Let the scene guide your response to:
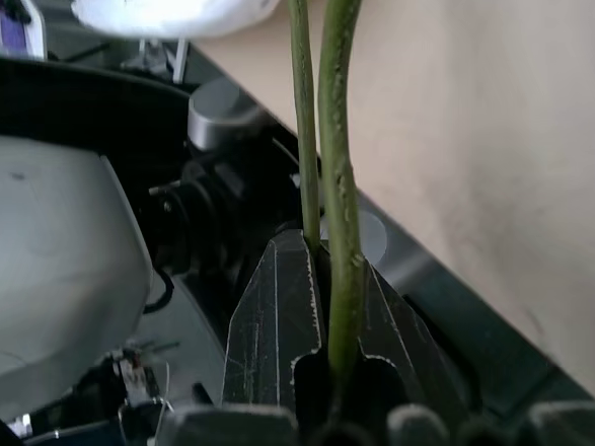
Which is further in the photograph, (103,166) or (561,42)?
(103,166)

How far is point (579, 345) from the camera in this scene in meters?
0.112

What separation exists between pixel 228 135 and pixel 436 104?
0.270 metres

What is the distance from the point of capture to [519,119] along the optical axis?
0.111 metres

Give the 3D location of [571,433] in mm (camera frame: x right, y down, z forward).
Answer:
(31, 24, 47)

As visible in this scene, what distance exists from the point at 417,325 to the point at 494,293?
0.073 meters

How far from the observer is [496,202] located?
4.71 inches

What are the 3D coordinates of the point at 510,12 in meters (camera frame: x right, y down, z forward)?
(0.056, -0.056, 0.106)

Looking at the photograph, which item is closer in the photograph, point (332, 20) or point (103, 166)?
point (332, 20)

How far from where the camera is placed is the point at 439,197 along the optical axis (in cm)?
13.2

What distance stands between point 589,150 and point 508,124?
2.0cm

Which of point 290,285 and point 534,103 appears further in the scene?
point 534,103

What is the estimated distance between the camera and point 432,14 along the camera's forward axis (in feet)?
0.394

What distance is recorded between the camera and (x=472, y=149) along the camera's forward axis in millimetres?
121

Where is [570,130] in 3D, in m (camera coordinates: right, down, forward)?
(0.069, -0.024, 0.103)

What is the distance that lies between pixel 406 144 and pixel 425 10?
41mm

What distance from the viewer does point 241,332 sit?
0.064 metres

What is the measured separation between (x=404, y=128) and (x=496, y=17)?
4.0 centimetres

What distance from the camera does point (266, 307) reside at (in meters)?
0.065

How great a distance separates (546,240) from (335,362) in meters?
0.083

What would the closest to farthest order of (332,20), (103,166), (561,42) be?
(332,20), (561,42), (103,166)

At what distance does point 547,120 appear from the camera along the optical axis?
10.6 centimetres

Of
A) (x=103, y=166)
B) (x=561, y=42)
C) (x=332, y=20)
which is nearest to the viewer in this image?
(x=332, y=20)
